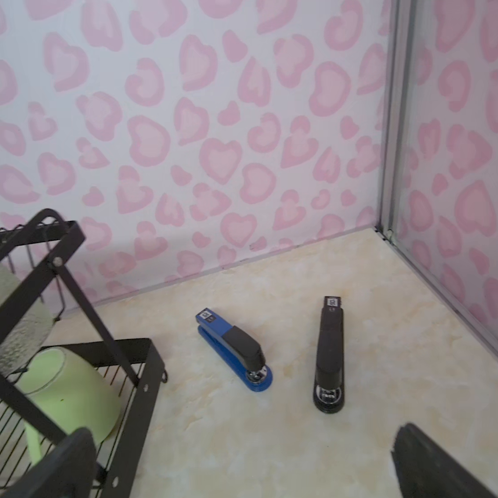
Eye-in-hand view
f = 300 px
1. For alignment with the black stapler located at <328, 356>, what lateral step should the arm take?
4.0 inches to the right to line up with the black stapler located at <328, 356>.
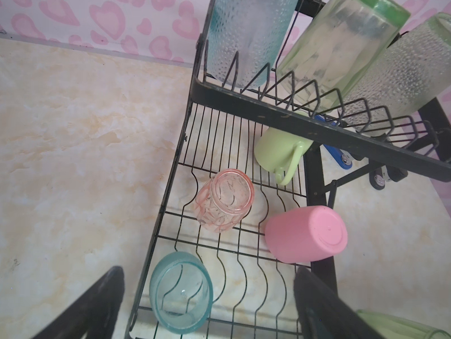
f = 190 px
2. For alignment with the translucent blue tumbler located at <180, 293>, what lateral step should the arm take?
1.5 inches to the left to line up with the translucent blue tumbler located at <180, 293>.
